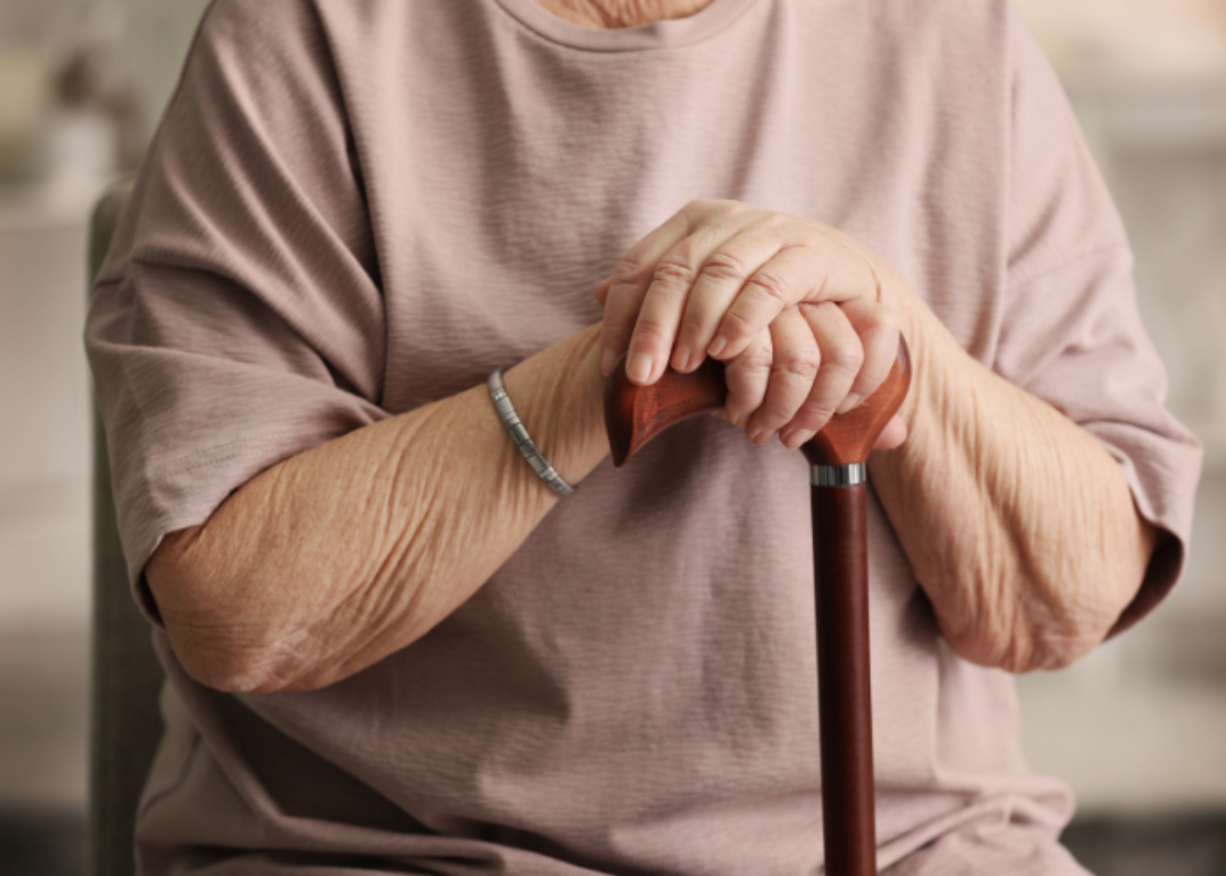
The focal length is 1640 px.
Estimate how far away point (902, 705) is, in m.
0.862
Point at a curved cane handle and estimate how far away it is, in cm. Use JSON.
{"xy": [713, 391], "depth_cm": 70.5}
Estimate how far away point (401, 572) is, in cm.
78.6
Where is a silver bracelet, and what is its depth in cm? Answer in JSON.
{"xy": [524, 438], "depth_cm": 77.6}
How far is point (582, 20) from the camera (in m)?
0.877
